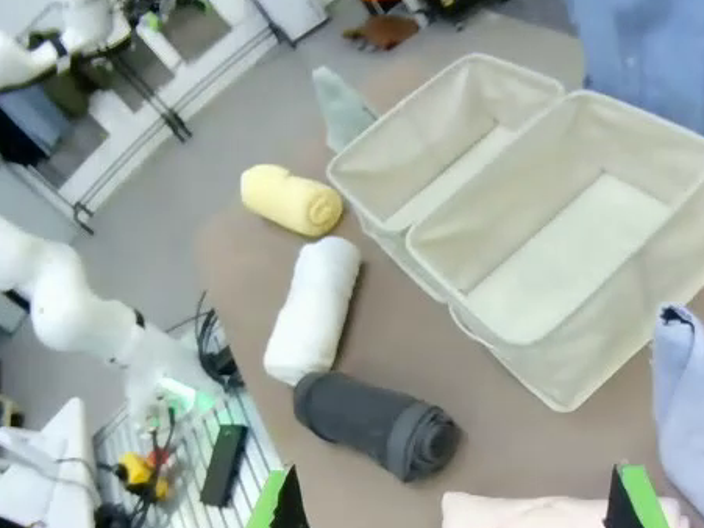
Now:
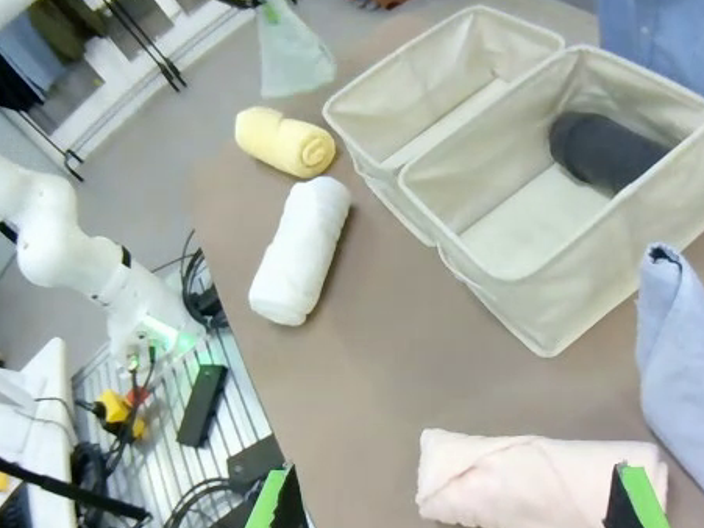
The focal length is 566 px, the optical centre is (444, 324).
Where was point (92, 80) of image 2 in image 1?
[98, 133]
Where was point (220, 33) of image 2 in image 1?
[222, 81]
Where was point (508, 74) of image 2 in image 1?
[509, 121]
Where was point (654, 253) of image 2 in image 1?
[666, 314]
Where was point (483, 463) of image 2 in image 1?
[505, 526]
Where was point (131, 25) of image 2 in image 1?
[133, 78]
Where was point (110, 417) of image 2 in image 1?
[132, 479]
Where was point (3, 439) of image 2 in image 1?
[26, 500]
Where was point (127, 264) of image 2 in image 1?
[141, 326]
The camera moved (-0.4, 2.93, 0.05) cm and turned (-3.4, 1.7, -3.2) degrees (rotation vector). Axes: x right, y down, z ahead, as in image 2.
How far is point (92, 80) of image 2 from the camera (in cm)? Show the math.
Same point in image 1: (98, 133)
Lens distortion: too large to triangulate
Estimated depth: about 339.8 cm
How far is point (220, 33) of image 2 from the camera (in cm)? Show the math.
Same point in image 1: (222, 81)
Lens distortion: too large to triangulate
Estimated depth: about 369.5 cm
